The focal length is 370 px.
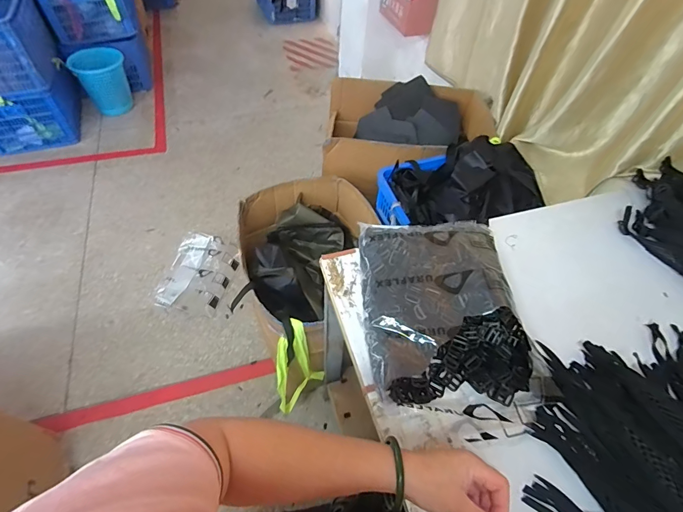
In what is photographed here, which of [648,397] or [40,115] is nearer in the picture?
[648,397]

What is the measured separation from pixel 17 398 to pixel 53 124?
1.362 m

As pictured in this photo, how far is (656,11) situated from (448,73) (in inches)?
31.99

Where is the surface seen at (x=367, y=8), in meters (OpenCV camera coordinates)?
(0.125, -1.191, 1.783)

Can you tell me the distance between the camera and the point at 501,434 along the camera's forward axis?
52.9 cm

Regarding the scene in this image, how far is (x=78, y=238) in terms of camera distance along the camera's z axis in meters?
1.599

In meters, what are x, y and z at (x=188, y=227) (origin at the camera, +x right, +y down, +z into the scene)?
(-0.679, -0.124, 1.641)

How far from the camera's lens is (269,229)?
1.288 metres

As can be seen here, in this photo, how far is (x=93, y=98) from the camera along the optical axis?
2026 millimetres

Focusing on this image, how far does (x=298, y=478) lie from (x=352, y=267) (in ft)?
1.309

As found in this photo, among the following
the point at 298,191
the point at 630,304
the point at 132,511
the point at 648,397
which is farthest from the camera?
the point at 298,191

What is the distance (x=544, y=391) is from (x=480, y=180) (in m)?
0.672

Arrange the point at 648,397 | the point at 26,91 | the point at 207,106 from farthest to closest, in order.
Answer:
the point at 207,106 → the point at 26,91 → the point at 648,397

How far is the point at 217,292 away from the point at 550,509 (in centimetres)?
123.9

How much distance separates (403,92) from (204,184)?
1.046 metres

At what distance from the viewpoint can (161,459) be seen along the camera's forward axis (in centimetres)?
27.7

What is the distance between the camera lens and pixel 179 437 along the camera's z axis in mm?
318

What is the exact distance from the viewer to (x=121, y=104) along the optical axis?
2.109m

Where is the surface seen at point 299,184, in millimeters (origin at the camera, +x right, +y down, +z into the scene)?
(-139, -236, 1221)

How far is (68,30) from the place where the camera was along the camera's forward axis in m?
1.914

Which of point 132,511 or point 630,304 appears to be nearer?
point 132,511

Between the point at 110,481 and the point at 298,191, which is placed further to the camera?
the point at 298,191

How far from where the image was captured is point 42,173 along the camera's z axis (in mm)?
1796
